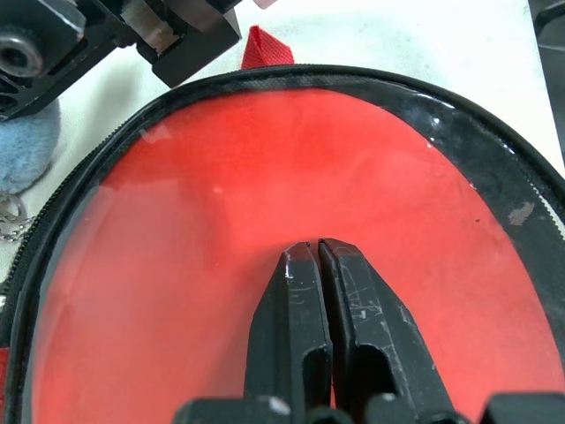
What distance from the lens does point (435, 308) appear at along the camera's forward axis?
0.099 meters

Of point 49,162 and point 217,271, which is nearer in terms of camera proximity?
point 217,271

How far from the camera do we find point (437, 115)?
122 millimetres

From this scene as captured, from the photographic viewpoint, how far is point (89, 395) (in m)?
0.094

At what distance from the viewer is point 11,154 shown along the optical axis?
132mm

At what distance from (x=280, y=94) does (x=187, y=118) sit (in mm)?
35

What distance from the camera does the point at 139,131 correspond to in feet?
0.410

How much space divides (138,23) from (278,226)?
0.076 m

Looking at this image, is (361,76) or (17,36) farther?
(361,76)

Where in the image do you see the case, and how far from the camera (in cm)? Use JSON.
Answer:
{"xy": [459, 177], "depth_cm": 11.5}

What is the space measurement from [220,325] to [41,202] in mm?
102

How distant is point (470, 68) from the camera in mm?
149

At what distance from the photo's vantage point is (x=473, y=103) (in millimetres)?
118

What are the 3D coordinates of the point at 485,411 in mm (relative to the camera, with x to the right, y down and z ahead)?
(26, 25, 44)

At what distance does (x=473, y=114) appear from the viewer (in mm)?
118

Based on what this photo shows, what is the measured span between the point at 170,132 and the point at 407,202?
0.279 feet

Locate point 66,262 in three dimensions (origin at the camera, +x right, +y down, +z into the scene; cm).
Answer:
(-7.0, 1.5, 11.1)
